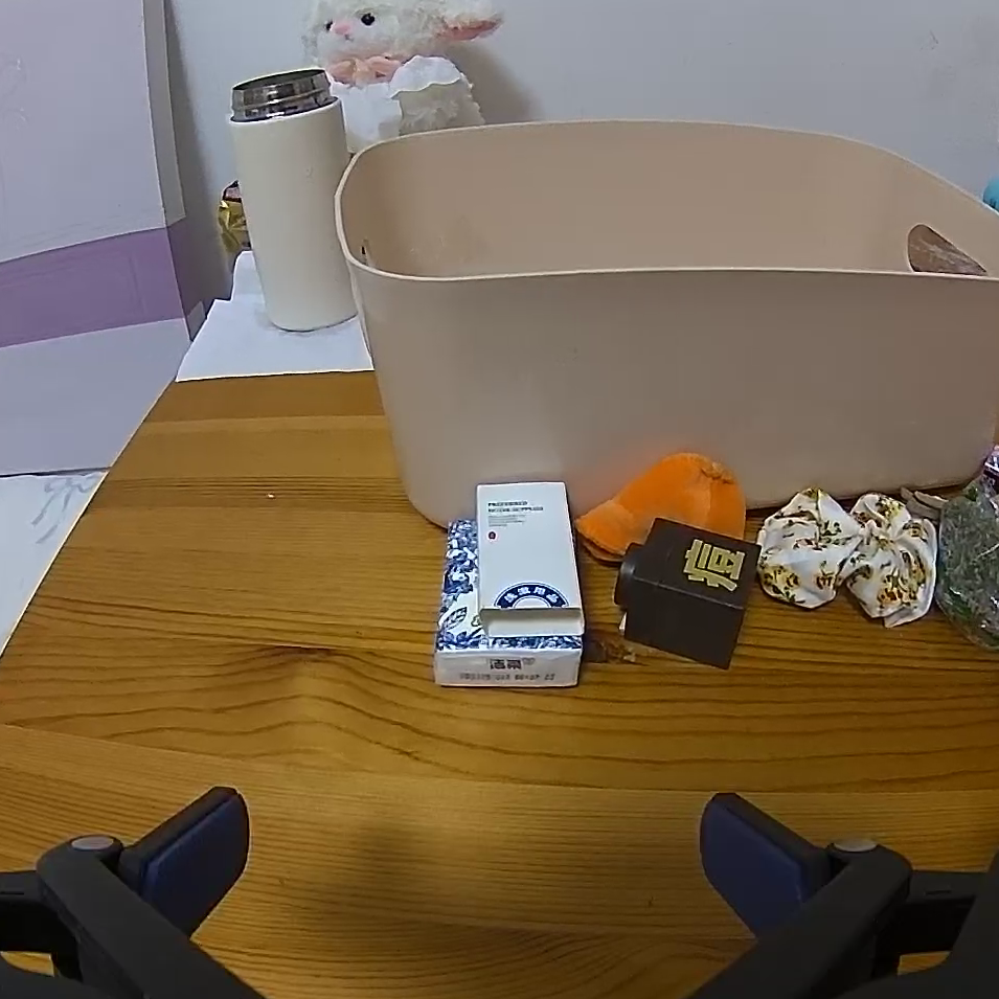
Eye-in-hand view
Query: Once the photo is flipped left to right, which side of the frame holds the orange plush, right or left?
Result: left
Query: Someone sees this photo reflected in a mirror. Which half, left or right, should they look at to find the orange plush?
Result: left
